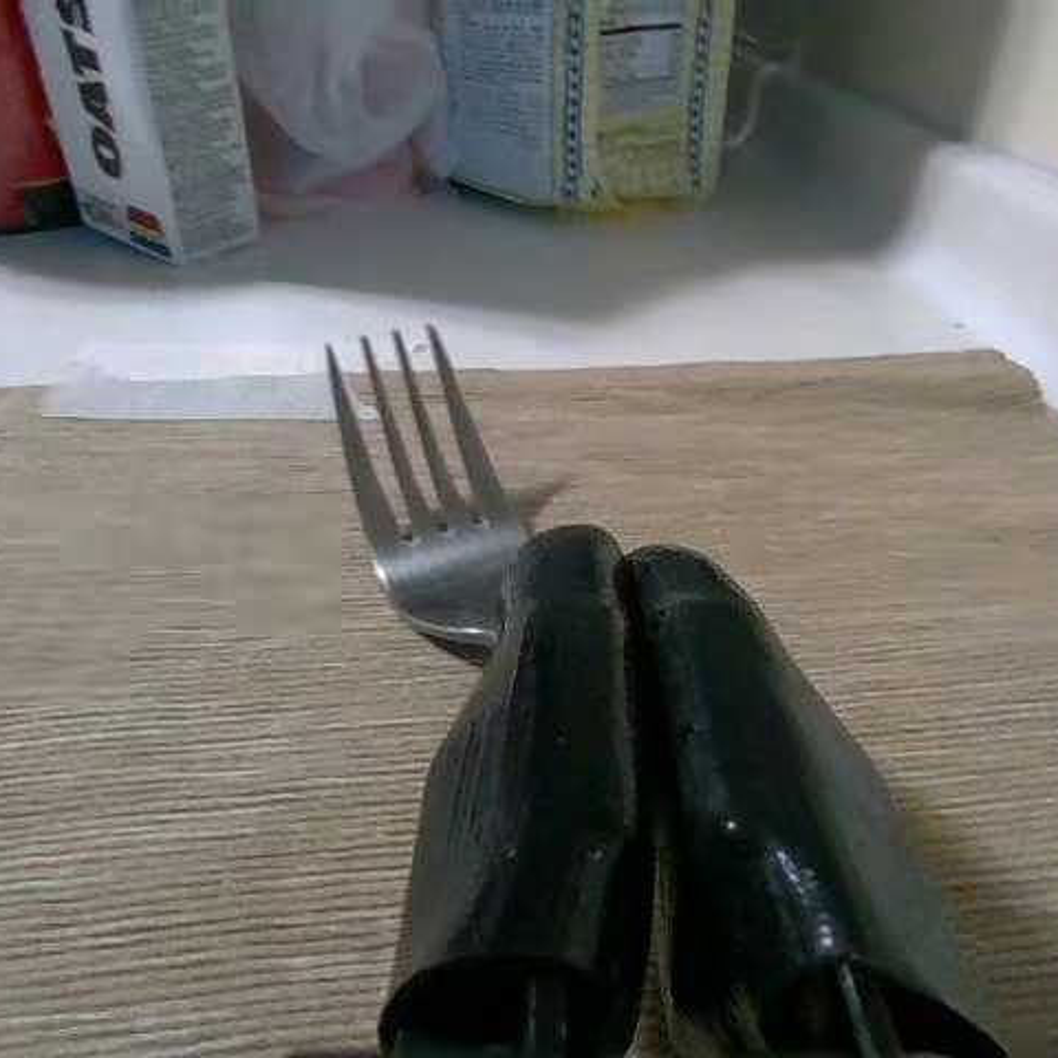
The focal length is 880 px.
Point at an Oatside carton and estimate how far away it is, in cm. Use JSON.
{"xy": [139, 71], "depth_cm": 22.7}
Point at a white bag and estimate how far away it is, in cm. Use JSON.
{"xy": [340, 76], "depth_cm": 26.7}
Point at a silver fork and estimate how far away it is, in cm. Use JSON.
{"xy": [437, 563], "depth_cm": 13.9}
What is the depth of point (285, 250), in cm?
26.8
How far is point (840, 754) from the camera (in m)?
0.07
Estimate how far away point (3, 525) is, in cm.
14.7
